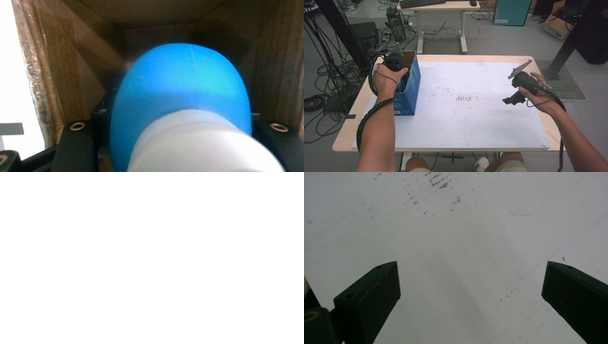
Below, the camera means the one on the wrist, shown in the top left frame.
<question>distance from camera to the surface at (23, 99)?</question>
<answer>0.245 m</answer>
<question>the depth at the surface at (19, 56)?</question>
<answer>0.231 m</answer>
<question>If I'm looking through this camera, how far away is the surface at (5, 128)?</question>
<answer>0.255 m</answer>
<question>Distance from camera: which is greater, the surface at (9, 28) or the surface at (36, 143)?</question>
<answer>the surface at (36, 143)</answer>
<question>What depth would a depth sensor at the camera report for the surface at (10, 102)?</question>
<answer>0.246 m</answer>
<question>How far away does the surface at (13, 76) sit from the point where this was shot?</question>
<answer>0.237 m</answer>
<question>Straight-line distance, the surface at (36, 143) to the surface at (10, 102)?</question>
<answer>0.078 m</answer>
